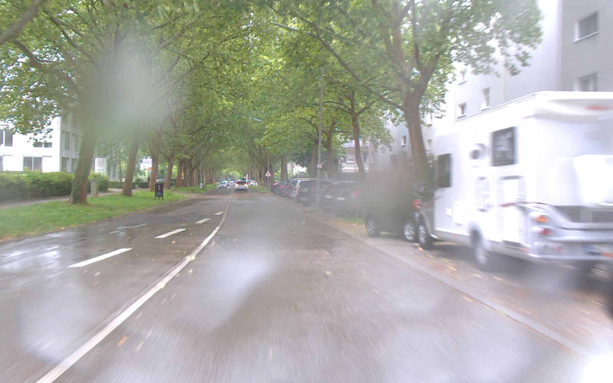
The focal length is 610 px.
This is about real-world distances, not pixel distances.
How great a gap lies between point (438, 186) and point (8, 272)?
8.60 metres

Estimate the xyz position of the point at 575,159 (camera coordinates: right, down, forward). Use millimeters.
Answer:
(3832, -442, 8781)

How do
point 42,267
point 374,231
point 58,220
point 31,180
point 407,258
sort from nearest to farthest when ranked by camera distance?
point 42,267 < point 407,258 < point 374,231 < point 58,220 < point 31,180

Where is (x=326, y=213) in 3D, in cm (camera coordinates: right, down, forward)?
(101, 103, 3033)

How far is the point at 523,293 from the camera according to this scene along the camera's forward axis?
8672 mm

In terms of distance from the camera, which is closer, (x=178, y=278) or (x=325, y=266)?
(x=178, y=278)

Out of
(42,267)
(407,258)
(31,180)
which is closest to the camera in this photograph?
(42,267)

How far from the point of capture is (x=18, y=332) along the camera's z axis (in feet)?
21.2

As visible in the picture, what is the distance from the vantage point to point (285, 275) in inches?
403

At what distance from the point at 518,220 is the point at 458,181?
2.68 meters

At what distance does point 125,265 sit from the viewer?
37.2ft

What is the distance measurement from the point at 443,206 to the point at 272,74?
32.4 metres

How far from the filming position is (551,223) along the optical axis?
28.5 feet

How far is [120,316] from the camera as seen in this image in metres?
7.09

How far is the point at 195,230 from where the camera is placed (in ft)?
64.8

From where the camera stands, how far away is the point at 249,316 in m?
7.12

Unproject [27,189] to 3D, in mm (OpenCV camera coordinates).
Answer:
(-17221, -129, 37181)

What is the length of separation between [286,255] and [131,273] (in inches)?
153

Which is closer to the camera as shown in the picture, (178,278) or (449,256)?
(178,278)

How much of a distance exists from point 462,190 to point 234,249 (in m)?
5.57

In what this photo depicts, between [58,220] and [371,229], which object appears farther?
[58,220]

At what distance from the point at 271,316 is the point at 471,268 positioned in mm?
5129

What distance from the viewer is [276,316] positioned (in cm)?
716
